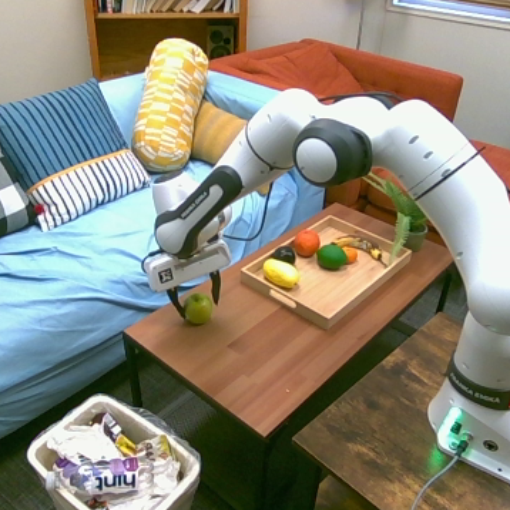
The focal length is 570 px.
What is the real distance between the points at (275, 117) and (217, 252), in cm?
45.9
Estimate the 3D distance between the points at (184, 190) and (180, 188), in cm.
1.0
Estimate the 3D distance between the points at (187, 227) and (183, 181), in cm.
14.8
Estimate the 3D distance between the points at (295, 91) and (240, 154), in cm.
14.3
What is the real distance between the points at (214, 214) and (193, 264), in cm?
28.1
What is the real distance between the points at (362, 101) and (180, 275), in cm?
59.7
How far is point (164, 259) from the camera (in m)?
1.268
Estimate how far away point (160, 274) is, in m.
1.277
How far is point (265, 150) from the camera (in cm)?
96.0
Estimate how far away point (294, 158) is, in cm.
96.8
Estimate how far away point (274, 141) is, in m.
0.943
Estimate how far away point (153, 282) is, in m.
1.278
